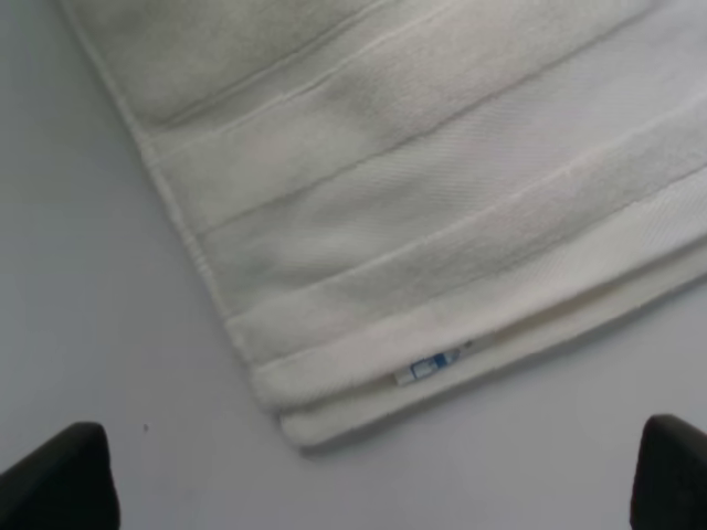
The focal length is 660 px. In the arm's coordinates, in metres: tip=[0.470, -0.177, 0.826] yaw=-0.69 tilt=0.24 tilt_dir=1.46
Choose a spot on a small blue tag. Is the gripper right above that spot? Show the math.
Small blue tag: pixel (431, 363)
Spot straight below the gripper: (405, 306)
Gap right in the picture ≈ 0.009 m
Gap up in the picture ≈ -0.019 m
Picture right, in the arm's axes = (cos(yaw), sin(yaw)) = (cos(-0.69), sin(-0.69)) = (0.771, -0.637)
Picture up, in the arm's axes = (-sin(yaw), cos(yaw)) = (0.637, 0.771)
Move = gap right · picture right + gap up · picture up = 0.009 · (0.771, -0.637) + (-0.019) · (0.637, 0.771) = (-0.005, -0.020) m
New position = tip + move = (0.470, -0.177) + (-0.005, -0.020) = (0.465, -0.197) m
Length of the move = √((-0.005)² + (-0.020)²) = 0.021 m
Lined up (within 0.02 m)? 0.021 ≥ 0.02, so no
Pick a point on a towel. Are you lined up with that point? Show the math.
Towel: pixel (443, 199)
Spot straight below the gripper: (405, 306)
Gap right in the picture ≈ 0.012 m
Gap up in the picture ≈ 0.034 m
Picture right, in the arm's axes = (cos(yaw), sin(yaw)) = (cos(-0.69), sin(-0.69)) = (0.771, -0.637)
Picture up, in the arm's axes = (-sin(yaw), cos(yaw)) = (0.637, 0.771)
Move = gap right · picture right + gap up · picture up = 0.012 · (0.771, -0.637) + 0.034 · (0.637, 0.771) = (0.031, 0.019) m
New position = tip + move = (0.470, -0.177) + (0.031, 0.019) = (0.501, -0.158) m
Length of the move = √(0.031² + 0.019²) = 0.036 m
Lined up (within 0.02 m)? 0.036 ≥ 0.02, so no
